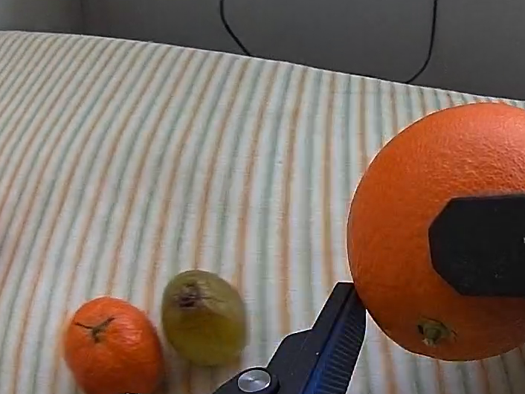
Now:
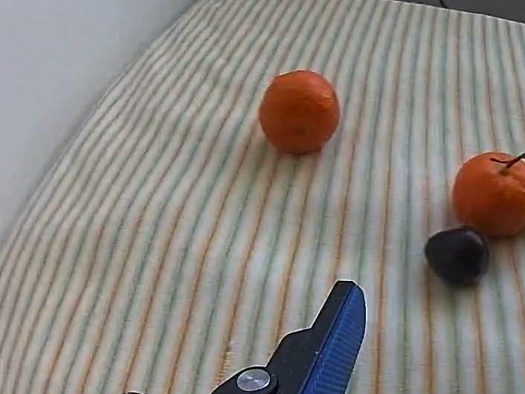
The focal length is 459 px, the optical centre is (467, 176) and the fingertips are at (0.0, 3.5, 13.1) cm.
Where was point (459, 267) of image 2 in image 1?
out of view
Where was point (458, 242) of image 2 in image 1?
out of view
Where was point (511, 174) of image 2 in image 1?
[104, 341]
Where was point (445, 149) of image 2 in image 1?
[96, 269]
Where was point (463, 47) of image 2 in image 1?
[172, 108]
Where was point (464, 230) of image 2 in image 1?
out of view
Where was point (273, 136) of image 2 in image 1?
out of view
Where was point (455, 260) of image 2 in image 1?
out of view
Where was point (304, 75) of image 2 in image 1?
out of view
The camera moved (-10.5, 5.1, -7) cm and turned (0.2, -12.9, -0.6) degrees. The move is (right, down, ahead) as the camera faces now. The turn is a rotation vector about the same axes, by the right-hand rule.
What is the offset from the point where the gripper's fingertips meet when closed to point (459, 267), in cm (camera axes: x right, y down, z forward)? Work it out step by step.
In image 1: out of view, so can't triangulate
Depth ≈ 17.3 cm
Right of the camera = (x - centre x) * depth / focal length = (459 - 467) * 17.3 / 459 = -0.3 cm
Down from the camera = (y - centre y) * depth / focal length = (267 - 176) * 17.3 / 459 = 3.4 cm
From the fingertips = (right, down, depth) - fingertips = (-0.3, 3.4, 17.3) - (0.0, 3.5, 13.1) = (-0.3, -0.1, 4.2) cm
If I closed now, would that point be between the fingertips? no
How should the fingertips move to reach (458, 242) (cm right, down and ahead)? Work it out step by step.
In image 1: out of view, so can't triangulate
Depth ≈ 17.4 cm
Right of the camera = (x - centre x) * depth / focal length = (458 - 467) * 17.4 / 459 = -0.3 cm
Down from the camera = (y - centre y) * depth / focal length = (242 - 176) * 17.4 / 459 = 2.5 cm
From the fingertips = (right, down, depth) - fingertips = (-0.3, 2.5, 17.4) - (0.0, 3.5, 13.1) = (-0.3, -1.0, 4.3) cm
If I closed now, would that point be between the fingertips? no
